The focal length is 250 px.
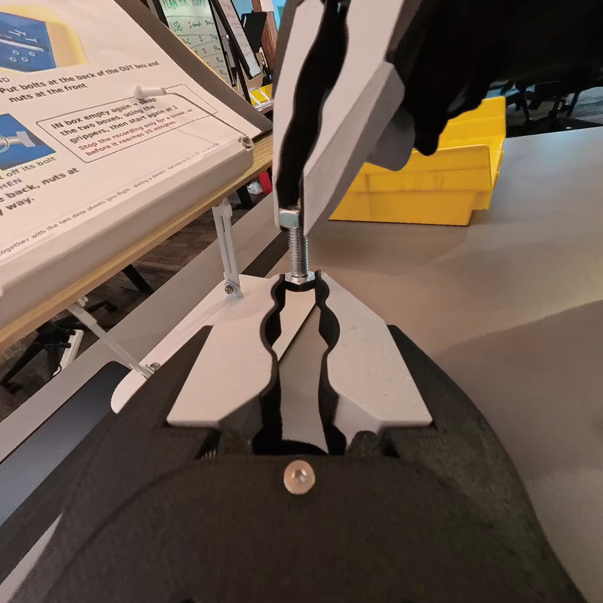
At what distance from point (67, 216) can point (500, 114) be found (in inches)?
21.91

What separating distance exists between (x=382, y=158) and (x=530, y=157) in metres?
0.52

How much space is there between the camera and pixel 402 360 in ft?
0.26

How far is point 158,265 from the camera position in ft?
6.97

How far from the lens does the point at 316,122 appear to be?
4.83 inches

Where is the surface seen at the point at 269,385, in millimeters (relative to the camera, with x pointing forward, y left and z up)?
(72, 9, -24)

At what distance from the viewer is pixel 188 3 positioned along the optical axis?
86.6 centimetres

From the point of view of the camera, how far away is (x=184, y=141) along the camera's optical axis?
202mm

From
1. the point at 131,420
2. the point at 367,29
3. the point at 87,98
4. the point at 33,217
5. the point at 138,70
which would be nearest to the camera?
the point at 131,420

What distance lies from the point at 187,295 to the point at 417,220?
0.37 meters

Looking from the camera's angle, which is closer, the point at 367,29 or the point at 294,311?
the point at 367,29

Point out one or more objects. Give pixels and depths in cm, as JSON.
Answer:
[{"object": "tilted instruction board", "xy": [114, 130], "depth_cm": 18.3}, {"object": "yellow bin", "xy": [424, 192], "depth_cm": 33.5}, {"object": "grey table", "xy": [489, 310], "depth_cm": 24.5}, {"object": "hex nut", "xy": [289, 220], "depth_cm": 11.9}, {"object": "silver bolt", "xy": [297, 251], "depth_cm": 12.7}]

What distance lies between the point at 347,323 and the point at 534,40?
161mm

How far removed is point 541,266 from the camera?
0.27 meters

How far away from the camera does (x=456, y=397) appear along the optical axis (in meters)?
0.07

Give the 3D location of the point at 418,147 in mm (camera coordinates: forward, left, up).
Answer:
(137, -63, 83)

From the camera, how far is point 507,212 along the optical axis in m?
0.34

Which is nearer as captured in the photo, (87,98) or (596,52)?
(596,52)
